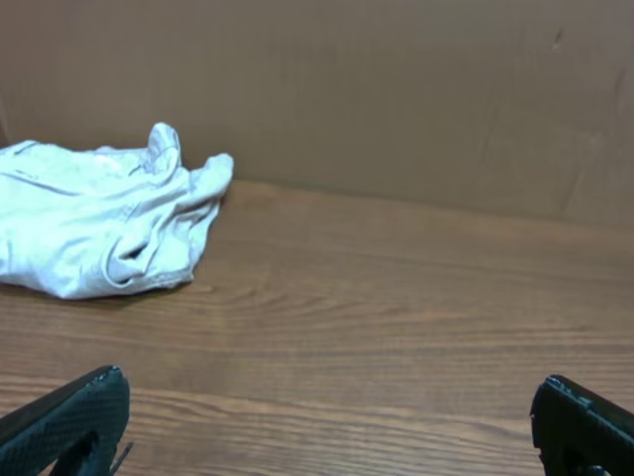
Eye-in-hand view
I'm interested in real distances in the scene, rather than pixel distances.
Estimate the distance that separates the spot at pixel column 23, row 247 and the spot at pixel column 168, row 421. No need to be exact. 19 centimetres.
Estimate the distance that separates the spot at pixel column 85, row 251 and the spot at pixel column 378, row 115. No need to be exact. 39 centimetres.
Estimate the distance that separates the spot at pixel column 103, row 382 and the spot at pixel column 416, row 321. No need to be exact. 34 centimetres.
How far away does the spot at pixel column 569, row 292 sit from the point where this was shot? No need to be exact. 47 centimetres.
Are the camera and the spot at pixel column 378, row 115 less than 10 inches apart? No.
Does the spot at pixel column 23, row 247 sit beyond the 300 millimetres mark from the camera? Yes.
